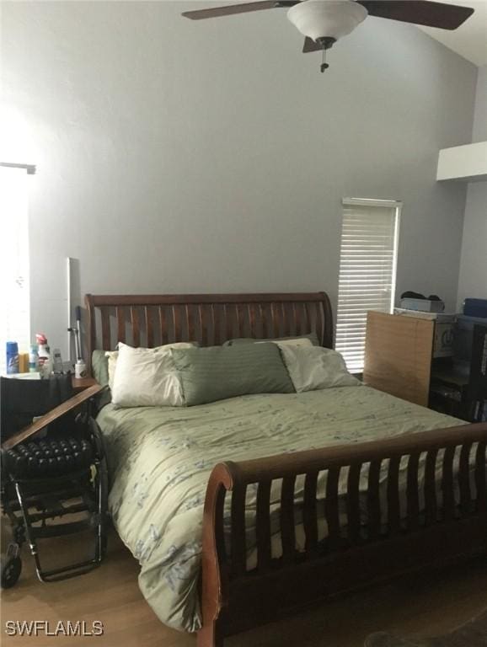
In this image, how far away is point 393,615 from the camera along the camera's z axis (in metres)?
2.16

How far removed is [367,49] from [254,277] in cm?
187

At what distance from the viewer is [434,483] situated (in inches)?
85.3

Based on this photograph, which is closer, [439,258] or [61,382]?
[61,382]

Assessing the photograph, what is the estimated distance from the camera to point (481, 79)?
171 inches

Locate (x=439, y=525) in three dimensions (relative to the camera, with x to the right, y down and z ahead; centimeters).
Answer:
(81, 83, 220)

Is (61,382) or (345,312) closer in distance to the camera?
(61,382)

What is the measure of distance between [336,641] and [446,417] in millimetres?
1272

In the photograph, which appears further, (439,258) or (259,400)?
(439,258)

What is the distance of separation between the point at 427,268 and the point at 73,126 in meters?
2.96

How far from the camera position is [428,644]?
1475 millimetres

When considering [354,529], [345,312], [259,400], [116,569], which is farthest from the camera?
[345,312]

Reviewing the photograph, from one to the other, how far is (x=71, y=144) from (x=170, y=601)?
8.12 ft

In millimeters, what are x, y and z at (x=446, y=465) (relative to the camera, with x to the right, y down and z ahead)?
(826, 577, 2170)

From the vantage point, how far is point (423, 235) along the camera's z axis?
4414 mm

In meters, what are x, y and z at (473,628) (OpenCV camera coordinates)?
(0.67, 0.89, 1.56)

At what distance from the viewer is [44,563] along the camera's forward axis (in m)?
2.45

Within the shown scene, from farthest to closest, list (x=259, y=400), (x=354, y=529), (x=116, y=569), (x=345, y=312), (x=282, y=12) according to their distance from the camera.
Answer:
(x=345, y=312)
(x=282, y=12)
(x=259, y=400)
(x=116, y=569)
(x=354, y=529)

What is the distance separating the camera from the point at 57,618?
2070mm

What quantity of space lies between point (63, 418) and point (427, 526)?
1.78 metres

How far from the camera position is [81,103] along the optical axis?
309 cm

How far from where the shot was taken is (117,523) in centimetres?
236

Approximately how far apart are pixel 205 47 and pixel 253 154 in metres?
0.72
